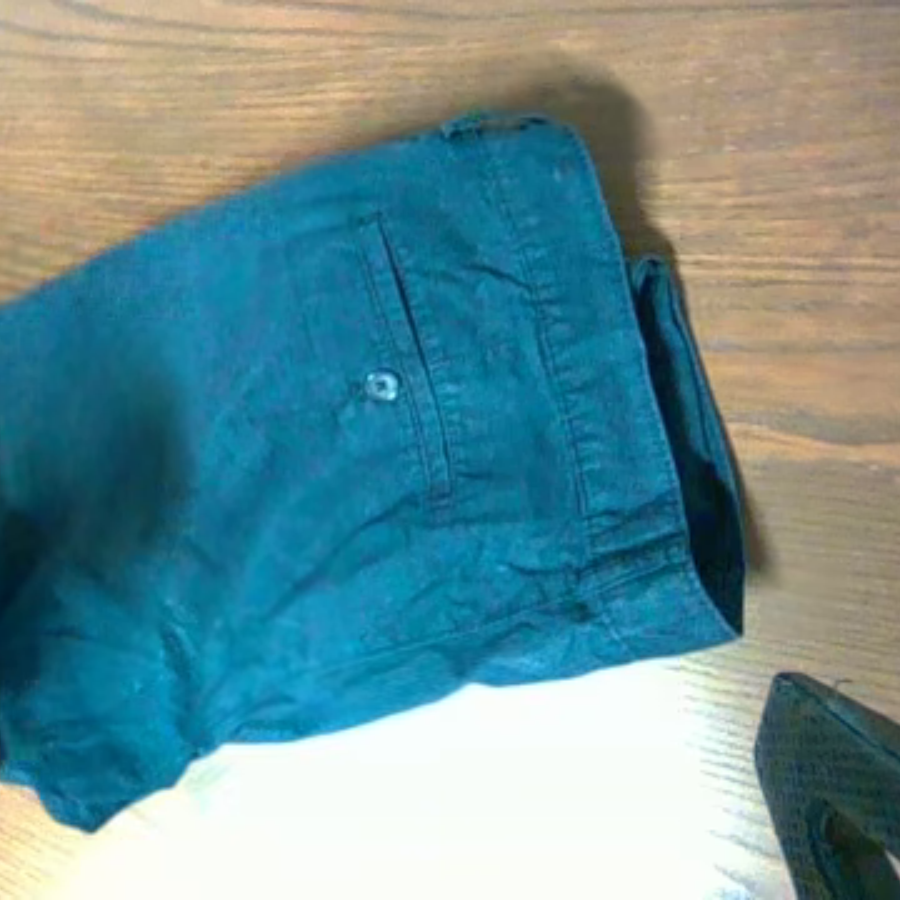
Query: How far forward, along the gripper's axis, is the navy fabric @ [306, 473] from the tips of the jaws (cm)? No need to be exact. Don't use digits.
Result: Twenty-eight centimetres.
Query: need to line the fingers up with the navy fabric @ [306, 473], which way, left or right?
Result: Left.
